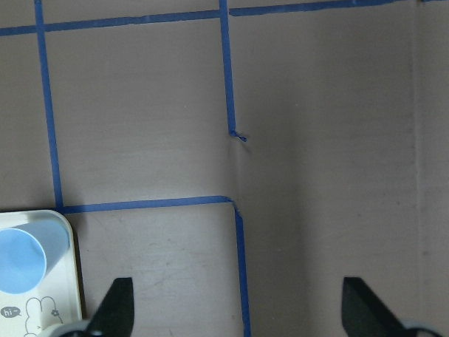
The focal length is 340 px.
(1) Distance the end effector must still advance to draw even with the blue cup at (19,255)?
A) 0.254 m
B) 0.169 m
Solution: A) 0.254 m
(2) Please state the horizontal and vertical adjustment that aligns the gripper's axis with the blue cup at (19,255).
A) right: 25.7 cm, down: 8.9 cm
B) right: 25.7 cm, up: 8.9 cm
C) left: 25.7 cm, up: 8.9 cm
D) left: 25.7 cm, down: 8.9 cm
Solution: D) left: 25.7 cm, down: 8.9 cm
